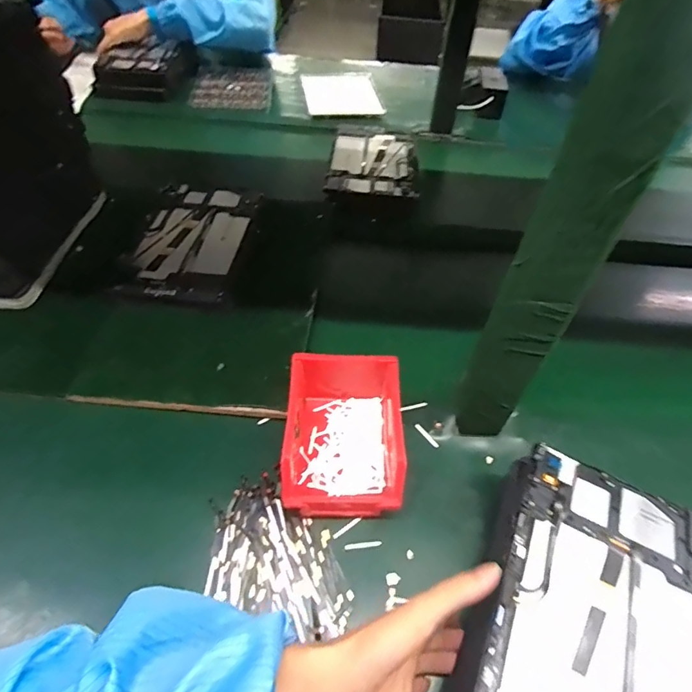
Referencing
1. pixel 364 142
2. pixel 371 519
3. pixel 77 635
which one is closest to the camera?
pixel 77 635

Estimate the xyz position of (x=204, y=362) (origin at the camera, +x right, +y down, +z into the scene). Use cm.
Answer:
(-16.0, 1.9, 52.5)

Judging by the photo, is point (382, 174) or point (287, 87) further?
point (287, 87)

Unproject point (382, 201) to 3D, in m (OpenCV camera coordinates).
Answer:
(0.059, -0.237, 0.745)

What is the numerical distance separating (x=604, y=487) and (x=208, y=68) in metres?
1.25

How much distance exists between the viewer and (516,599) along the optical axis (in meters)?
0.31

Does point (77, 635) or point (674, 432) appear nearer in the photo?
point (77, 635)

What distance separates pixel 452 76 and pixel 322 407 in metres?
0.71

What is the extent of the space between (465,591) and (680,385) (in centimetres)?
46.7

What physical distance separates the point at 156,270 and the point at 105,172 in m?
0.25

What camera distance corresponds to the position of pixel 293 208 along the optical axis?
69.9 centimetres

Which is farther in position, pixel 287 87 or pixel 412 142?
pixel 287 87

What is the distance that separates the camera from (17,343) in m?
0.55

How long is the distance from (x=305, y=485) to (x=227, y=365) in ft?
0.55

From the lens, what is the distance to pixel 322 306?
64.9cm

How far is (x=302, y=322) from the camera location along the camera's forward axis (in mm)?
569

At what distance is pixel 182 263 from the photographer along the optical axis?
1.979 ft

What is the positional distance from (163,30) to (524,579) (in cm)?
123.9

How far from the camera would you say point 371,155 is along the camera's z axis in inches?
32.72

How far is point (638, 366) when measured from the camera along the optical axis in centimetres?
58.0

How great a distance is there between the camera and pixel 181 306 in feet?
1.83

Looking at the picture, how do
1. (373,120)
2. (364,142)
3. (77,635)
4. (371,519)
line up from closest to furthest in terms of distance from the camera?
(77,635) → (371,519) → (364,142) → (373,120)

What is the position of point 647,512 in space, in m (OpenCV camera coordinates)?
(0.240, 0.132, 0.356)
